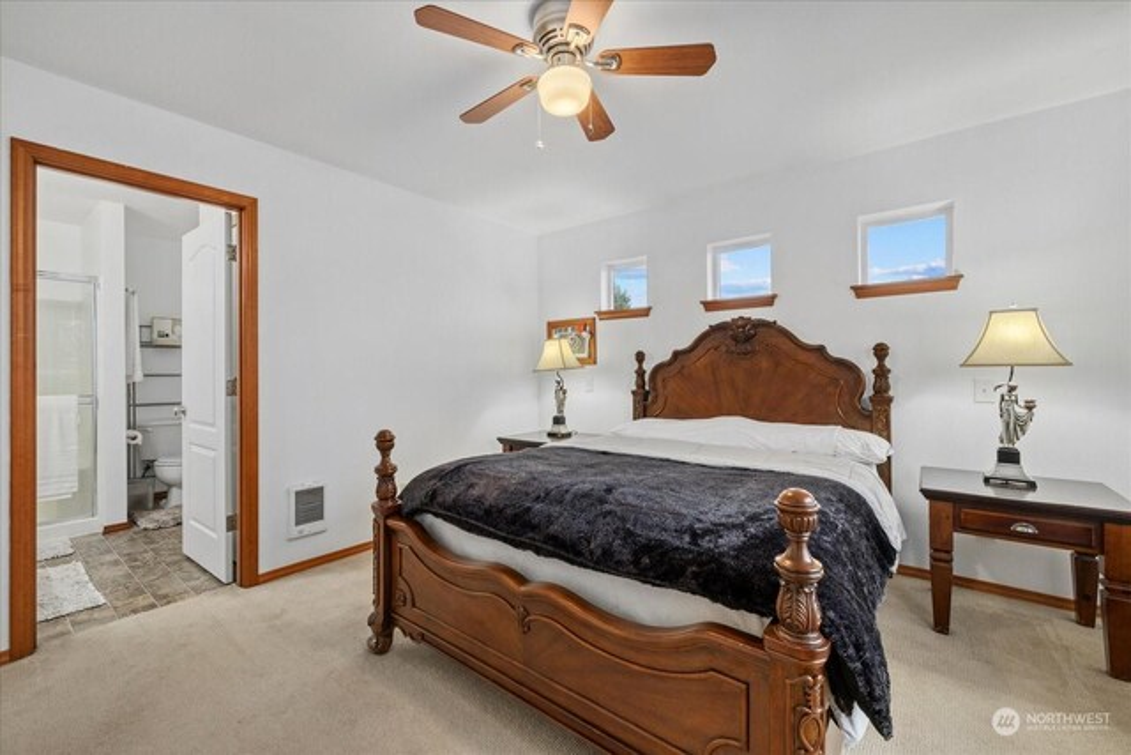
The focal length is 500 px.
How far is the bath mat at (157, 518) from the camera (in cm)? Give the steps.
Endpoints: (134, 522), (182, 515)
True size ≈ 39.7 cm
Size in the image = √((182 − 134)² + (522 − 515)²) = 49 px
Distance = focal length × true size / size in the image = 500 × 39.7 / 49 = 405.1 cm
